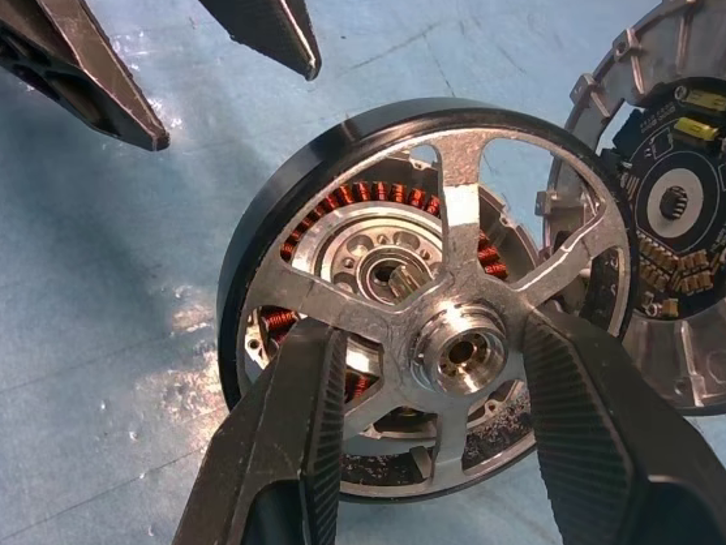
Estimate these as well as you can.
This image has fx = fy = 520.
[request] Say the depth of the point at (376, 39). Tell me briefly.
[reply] About 10.1 inches from the camera.
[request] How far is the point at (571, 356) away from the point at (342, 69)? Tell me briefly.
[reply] Close to 7.9 inches.
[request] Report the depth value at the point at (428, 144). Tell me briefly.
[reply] 3.2 inches.
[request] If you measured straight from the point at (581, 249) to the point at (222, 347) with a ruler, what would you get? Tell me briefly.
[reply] Looks like 2.7 inches.
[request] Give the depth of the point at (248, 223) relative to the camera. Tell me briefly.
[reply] Roughly 3.5 inches from the viewpoint.
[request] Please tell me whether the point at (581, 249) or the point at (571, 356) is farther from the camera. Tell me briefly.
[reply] The point at (581, 249), it's more distant.
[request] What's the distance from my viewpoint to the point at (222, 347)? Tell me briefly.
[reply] 3.6 inches.
